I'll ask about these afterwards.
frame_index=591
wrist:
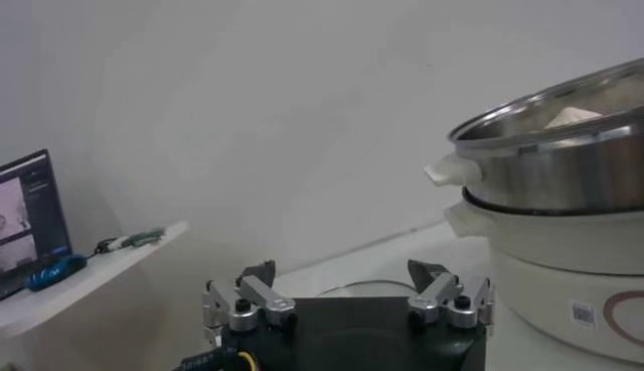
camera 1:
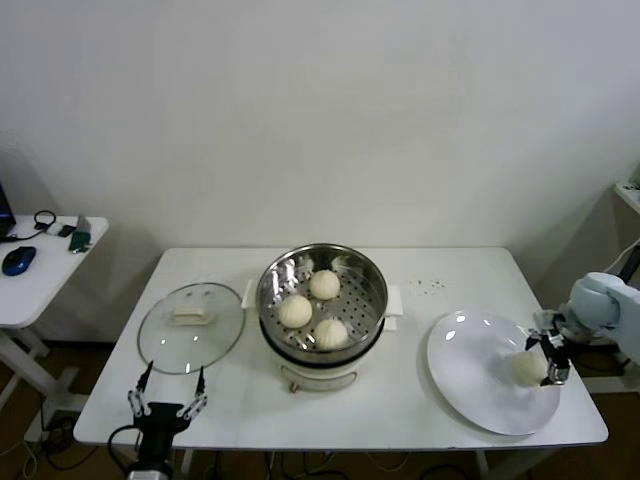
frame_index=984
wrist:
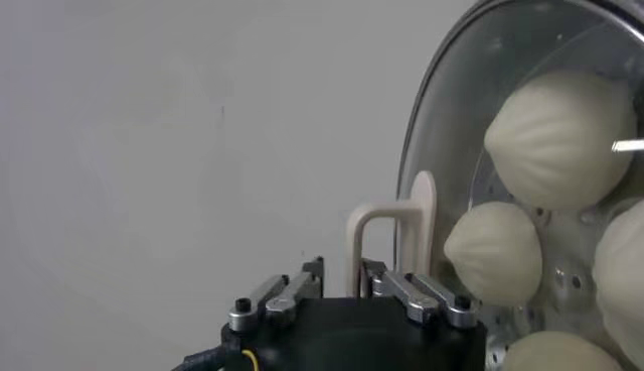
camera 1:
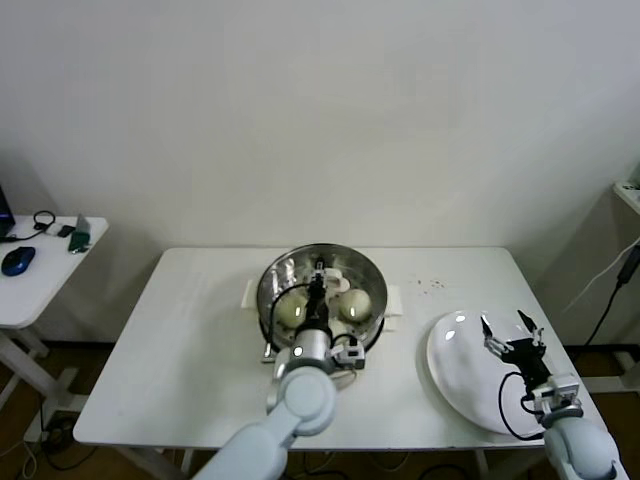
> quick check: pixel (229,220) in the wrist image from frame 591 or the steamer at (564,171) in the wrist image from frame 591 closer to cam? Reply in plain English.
Out of pixel (229,220) in the wrist image from frame 591 and the steamer at (564,171) in the wrist image from frame 591, closest to the camera is the steamer at (564,171) in the wrist image from frame 591.
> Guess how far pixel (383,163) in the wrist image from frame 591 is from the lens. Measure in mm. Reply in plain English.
The depth at pixel (383,163) in the wrist image from frame 591 is 713 mm.
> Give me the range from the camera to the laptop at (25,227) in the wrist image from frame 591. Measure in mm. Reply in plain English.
Measured from the camera, the laptop at (25,227) in the wrist image from frame 591 is 687 mm away.
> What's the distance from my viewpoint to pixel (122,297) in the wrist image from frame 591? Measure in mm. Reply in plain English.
Pixel (122,297) in the wrist image from frame 591 has a depth from the camera of 839 mm.
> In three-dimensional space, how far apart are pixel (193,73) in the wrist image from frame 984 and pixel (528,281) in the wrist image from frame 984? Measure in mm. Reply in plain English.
From pixel (193,73) in the wrist image from frame 984 to pixel (528,281) in the wrist image from frame 984 it is 524 mm.
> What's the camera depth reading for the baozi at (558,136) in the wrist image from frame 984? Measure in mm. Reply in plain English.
The camera is separated from the baozi at (558,136) in the wrist image from frame 984 by 170 mm.
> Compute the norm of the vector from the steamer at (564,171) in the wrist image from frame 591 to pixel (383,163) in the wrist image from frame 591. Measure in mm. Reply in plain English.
A straight line from the steamer at (564,171) in the wrist image from frame 591 to pixel (383,163) in the wrist image from frame 591 would be 469 mm long.
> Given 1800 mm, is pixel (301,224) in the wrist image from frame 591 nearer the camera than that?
yes
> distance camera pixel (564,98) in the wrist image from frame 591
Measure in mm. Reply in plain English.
The range from the camera to pixel (564,98) in the wrist image from frame 591 is 452 mm.
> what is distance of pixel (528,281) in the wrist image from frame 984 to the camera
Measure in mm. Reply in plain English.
Looking through the camera, pixel (528,281) in the wrist image from frame 984 is about 214 mm away.
